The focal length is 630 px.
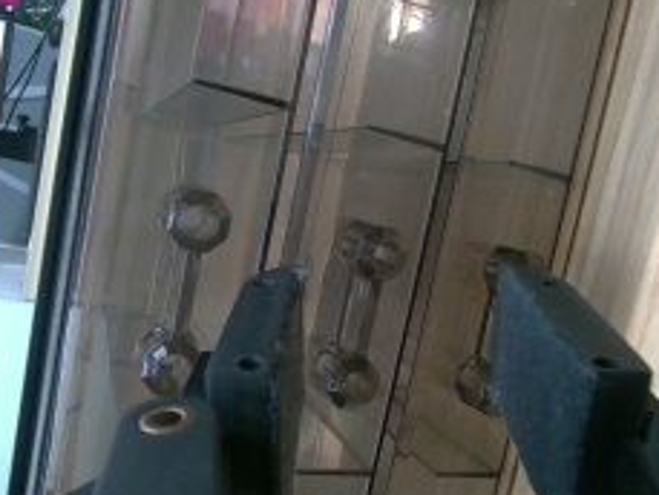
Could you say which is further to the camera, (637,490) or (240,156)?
(240,156)

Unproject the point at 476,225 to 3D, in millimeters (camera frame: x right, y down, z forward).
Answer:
(31, -4, 134)

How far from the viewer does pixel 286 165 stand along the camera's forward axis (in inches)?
4.68

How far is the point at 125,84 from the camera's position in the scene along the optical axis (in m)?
0.11

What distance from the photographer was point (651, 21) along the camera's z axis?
13.7 cm

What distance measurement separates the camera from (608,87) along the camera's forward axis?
145mm

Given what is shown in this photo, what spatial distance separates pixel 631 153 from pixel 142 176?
0.10 metres

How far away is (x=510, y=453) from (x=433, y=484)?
0.071 feet

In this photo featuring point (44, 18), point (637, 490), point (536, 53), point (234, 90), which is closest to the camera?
point (637, 490)

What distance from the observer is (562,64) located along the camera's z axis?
13.8 cm

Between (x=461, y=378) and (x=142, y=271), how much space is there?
0.07 m

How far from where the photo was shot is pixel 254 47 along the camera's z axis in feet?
0.38

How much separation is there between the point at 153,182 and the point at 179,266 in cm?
2.3

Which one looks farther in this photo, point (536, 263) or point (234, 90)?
point (536, 263)

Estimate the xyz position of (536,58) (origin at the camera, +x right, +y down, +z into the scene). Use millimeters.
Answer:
(44, -40, 135)

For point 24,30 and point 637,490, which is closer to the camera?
point 637,490

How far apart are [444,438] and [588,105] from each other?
3.19 inches

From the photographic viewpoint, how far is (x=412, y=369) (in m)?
0.13

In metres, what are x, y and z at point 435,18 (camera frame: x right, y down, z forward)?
(0.021, -0.045, 0.126)

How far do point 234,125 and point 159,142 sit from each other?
14mm

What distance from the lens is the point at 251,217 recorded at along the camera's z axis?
9.9 centimetres

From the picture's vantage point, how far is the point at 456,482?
0.455ft

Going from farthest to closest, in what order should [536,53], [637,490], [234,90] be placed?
[536,53] > [234,90] > [637,490]
